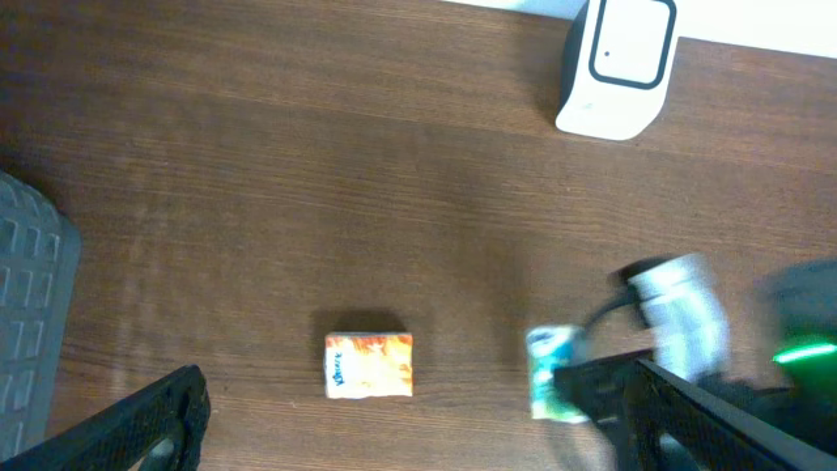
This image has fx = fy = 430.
Is the small orange packet inside 0.1m of the manipulator's finger tips? True or false?
=> false
